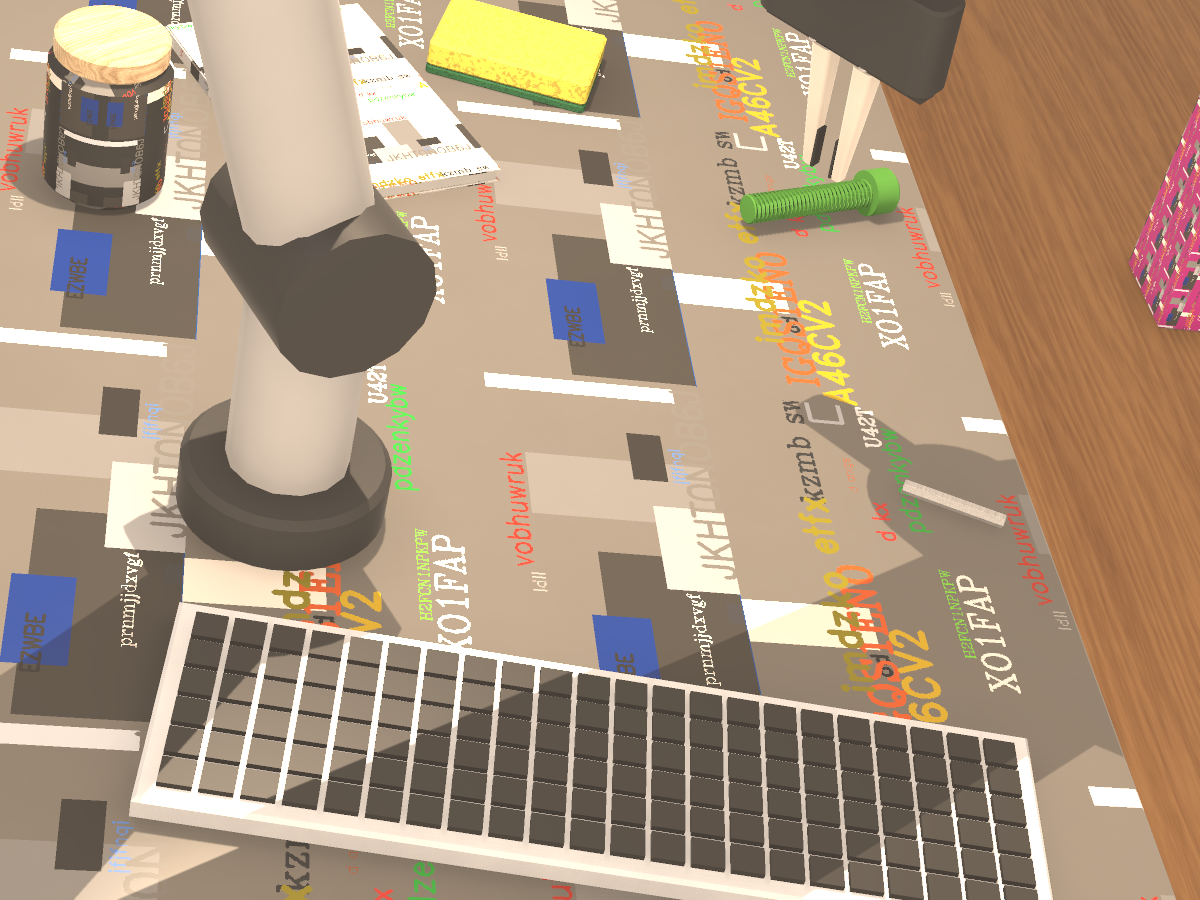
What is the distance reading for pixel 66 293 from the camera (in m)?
1.305

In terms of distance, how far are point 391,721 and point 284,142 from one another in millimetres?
278

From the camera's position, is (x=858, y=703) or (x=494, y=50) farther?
(x=494, y=50)

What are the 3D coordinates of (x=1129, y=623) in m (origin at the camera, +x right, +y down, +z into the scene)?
(0.523, 0.171, 2.246)

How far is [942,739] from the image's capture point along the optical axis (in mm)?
1145

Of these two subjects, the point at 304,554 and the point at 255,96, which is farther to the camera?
the point at 304,554

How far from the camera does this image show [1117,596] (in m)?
2.274

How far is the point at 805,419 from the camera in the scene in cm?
135.3

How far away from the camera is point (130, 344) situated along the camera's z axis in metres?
1.281

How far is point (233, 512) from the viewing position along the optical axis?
1145 millimetres

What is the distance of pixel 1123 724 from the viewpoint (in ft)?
6.998

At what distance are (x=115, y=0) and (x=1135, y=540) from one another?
125.2cm

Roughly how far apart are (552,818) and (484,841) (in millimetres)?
35

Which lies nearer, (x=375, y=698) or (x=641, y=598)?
(x=375, y=698)

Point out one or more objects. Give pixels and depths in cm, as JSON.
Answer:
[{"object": "keyboard", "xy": [576, 771], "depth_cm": 107.9}, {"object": "jar", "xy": [107, 107], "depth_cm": 132.0}]

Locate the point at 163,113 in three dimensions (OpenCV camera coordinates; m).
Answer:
(-0.259, -0.199, 1.349)

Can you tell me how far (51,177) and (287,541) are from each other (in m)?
0.346

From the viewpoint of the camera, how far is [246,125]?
1.005 meters
